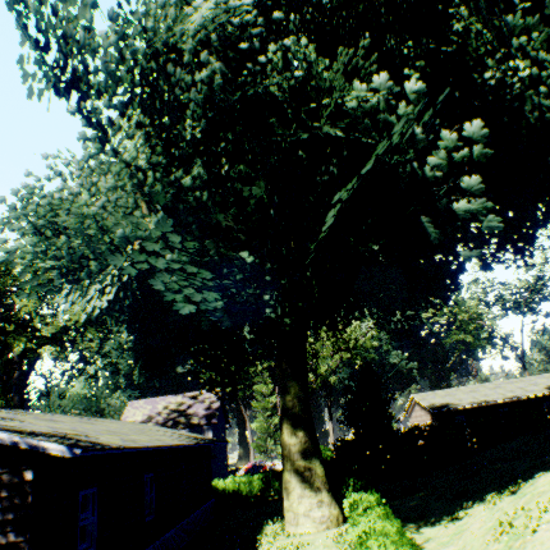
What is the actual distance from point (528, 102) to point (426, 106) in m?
3.78

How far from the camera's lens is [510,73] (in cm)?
1329

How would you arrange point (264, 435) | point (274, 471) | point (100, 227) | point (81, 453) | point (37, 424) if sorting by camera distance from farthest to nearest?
1. point (264, 435)
2. point (274, 471)
3. point (100, 227)
4. point (37, 424)
5. point (81, 453)

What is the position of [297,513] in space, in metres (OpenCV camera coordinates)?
(0.97, 9.79, 16.34)

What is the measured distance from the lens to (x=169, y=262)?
1499 cm

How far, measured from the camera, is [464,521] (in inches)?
495

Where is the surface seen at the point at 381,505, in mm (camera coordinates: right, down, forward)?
(3258, 6999, 11801)

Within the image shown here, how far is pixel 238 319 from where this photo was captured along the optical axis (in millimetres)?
16861

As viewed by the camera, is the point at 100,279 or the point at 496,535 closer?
the point at 496,535

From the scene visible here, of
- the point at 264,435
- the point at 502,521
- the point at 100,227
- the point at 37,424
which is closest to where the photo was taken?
the point at 502,521

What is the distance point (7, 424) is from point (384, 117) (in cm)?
1248

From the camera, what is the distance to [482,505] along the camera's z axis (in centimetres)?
1292

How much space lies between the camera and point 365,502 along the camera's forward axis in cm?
1230

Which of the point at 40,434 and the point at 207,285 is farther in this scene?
the point at 207,285

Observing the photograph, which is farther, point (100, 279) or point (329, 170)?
point (100, 279)

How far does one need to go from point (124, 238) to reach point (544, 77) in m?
15.3

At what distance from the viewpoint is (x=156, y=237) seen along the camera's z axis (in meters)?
16.0

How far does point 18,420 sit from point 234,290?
24.4ft

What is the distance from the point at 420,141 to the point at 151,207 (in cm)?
1211

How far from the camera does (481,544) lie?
32.2 ft

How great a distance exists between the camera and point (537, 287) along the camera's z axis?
5469 centimetres

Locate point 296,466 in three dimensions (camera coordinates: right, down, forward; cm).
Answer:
(97, 818, 1712)

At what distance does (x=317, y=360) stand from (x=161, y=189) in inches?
1886
